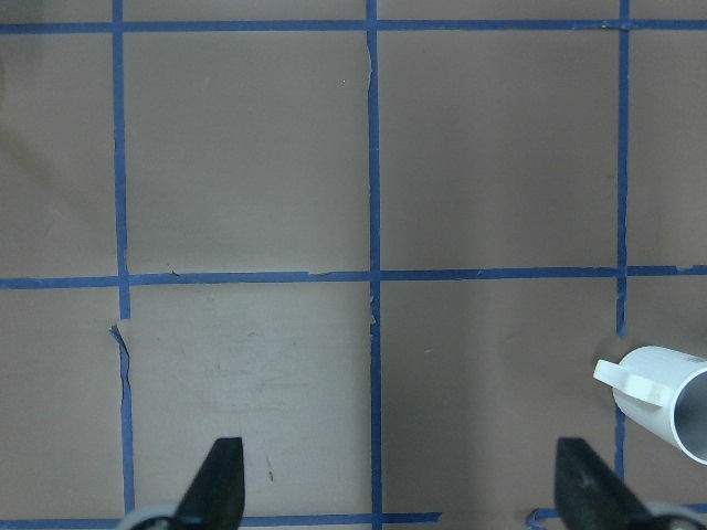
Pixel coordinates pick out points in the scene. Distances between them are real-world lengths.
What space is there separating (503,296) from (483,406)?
0.359 feet

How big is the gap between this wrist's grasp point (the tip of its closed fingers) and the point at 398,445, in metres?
0.357

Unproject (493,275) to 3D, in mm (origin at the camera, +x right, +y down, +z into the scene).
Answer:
(130, 11, 493)

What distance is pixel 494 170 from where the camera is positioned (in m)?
0.489

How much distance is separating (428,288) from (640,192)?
0.740 ft

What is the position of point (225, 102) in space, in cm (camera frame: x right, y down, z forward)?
(-12.5, -15.3, 48.1)

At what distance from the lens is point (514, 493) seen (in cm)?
50.1

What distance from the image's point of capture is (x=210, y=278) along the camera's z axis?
48.6 centimetres

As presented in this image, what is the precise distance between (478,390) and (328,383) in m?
0.146

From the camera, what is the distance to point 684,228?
0.496 meters

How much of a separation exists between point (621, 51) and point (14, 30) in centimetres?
57.3

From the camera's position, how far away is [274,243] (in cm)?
48.7

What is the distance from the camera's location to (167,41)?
0.478 metres

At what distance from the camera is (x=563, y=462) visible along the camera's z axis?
0.140m

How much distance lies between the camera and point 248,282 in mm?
487

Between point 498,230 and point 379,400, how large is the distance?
200mm

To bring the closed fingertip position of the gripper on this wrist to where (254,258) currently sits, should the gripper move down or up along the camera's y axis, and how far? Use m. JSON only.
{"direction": "up", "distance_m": 0.063}

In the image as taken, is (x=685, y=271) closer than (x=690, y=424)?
No

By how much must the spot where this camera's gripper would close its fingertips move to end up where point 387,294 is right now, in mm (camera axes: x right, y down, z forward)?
(16, -30, 330)

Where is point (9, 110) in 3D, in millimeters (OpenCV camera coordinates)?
(-327, -144, 476)

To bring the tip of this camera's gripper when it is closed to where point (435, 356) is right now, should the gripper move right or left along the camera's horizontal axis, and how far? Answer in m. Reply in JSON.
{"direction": "right", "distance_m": 0.063}

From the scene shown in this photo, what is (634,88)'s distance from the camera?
489 millimetres

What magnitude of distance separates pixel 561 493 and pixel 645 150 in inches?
17.67
